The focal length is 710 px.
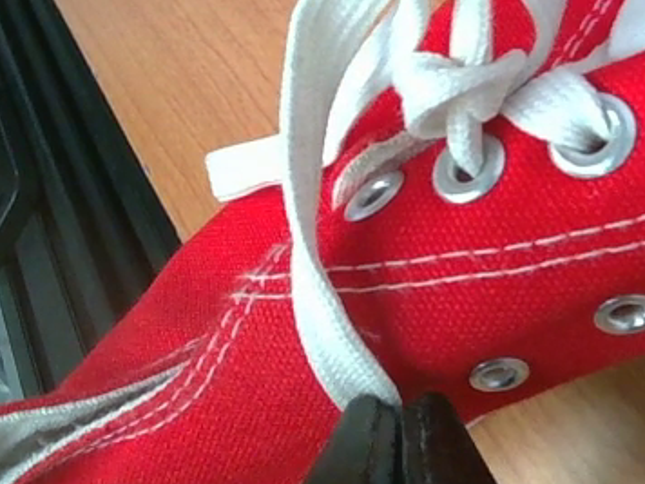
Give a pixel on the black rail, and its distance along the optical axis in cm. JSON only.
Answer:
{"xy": [73, 149], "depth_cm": 29.4}

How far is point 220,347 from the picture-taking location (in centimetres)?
10.0

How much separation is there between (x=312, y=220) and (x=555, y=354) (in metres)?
0.036

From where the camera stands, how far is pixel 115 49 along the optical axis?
27.8cm

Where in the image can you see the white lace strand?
(321, 290)

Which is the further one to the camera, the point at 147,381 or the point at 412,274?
the point at 147,381

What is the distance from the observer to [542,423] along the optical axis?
0.133 meters

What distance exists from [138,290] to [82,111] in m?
0.096

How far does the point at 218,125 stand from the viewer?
22.2 cm

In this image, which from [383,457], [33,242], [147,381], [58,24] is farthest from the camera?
[58,24]

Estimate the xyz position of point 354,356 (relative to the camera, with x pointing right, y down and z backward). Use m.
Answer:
(0.004, 0.014, -0.087)

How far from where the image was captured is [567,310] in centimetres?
8.4

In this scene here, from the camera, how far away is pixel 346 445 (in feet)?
0.250

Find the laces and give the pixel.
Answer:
(442, 82)

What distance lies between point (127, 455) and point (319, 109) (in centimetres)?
6.4

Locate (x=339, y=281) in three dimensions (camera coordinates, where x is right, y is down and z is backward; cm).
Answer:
(0.2, 0.5, -9.1)

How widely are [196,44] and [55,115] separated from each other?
4.04 inches

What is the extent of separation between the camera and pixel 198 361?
0.340 ft

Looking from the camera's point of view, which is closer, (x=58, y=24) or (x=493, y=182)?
(x=493, y=182)

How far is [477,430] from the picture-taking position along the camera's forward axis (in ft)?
0.468
